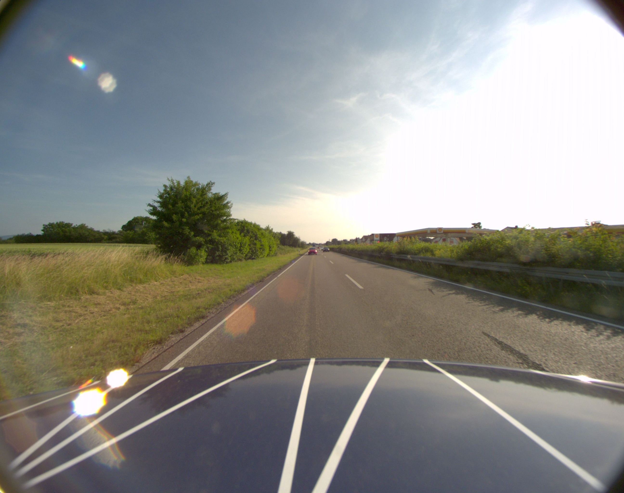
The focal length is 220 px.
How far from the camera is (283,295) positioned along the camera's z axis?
7631 millimetres

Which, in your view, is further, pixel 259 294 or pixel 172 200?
pixel 172 200

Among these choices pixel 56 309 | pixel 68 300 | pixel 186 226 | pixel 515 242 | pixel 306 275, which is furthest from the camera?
pixel 186 226

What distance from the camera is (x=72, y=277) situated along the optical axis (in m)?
6.18

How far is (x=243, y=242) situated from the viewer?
70.3 ft

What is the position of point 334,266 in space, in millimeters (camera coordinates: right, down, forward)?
(1747, 1423, 17603)

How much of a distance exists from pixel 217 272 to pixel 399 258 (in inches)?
516

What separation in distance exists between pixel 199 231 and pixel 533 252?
1932 cm

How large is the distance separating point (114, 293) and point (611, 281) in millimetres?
13602

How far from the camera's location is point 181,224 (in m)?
16.1

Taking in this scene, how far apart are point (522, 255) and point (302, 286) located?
7532 millimetres

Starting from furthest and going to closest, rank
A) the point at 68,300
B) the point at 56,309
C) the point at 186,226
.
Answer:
the point at 186,226, the point at 68,300, the point at 56,309

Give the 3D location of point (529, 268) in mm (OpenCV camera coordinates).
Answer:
(6460, 592, 6530)

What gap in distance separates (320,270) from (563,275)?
11.3 m

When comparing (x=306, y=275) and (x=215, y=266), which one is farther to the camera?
(x=215, y=266)

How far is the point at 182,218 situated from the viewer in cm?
1671

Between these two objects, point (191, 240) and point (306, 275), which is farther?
point (191, 240)

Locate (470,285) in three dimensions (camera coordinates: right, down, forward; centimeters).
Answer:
(597, 138, 832)

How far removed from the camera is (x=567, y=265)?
581cm

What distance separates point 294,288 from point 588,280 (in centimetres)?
825

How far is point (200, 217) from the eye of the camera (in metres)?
15.8

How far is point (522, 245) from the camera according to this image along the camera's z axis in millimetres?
8298

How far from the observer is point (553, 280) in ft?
19.6
